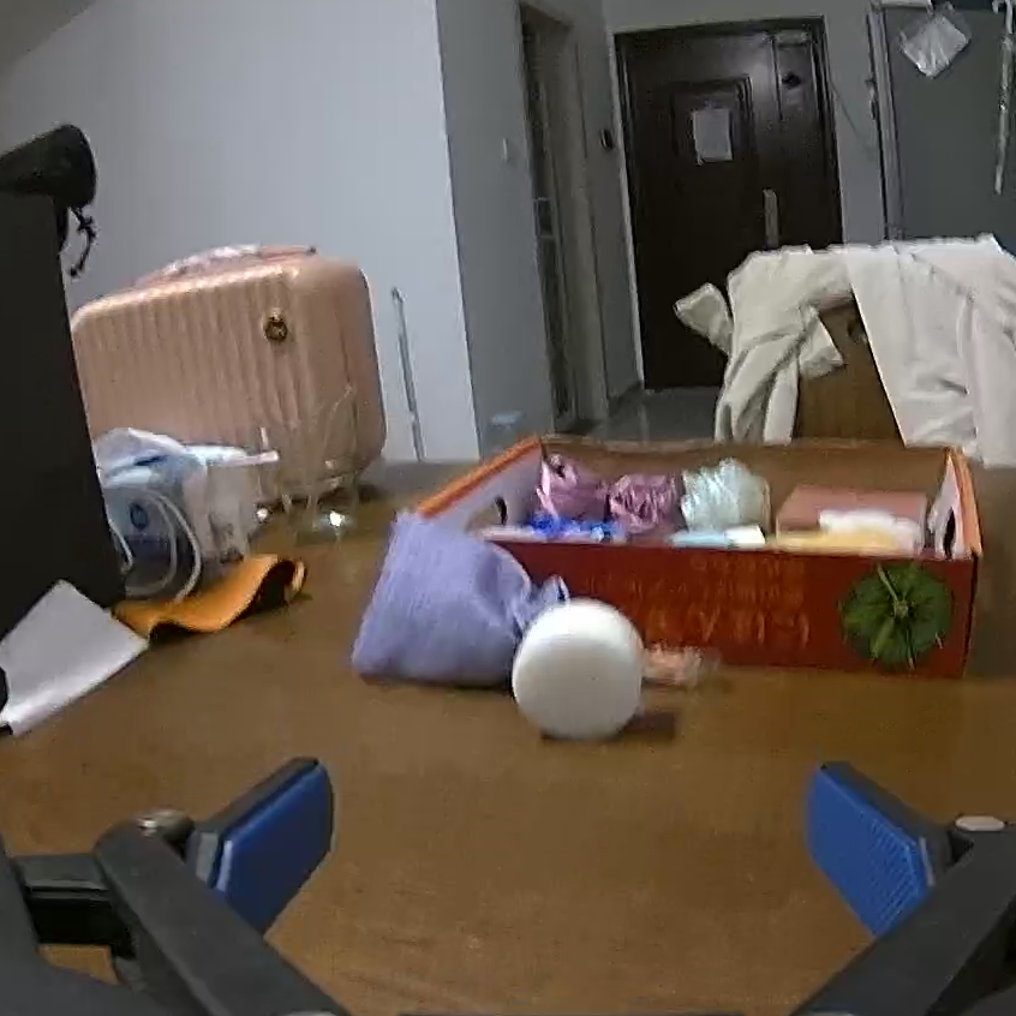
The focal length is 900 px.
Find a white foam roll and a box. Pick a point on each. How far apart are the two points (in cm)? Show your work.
White foam roll: pixel (580, 659), depth ≈ 40.2 cm
Box: pixel (766, 605), depth ≈ 44.9 cm
Gap across the image ≈ 9.8 cm
Depth gap = 44.9 - 40.2 = 4.7 cm
Total distance = sqrt(gap across the image^2 + depth gap^2) = sqrt(9.8^2 + 4.7^2) = 10.9 cm
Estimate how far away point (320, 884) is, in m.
0.332
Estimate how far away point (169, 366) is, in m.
0.787
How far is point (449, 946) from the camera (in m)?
0.297
